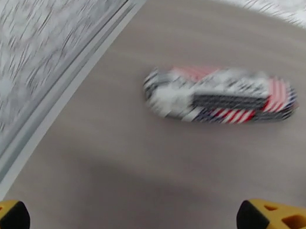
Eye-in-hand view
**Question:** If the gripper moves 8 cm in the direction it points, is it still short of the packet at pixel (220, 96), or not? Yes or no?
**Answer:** Yes

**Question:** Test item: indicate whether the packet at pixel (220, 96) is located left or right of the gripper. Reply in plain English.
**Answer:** With the gripper as reference, the packet at pixel (220, 96) sits to the right.

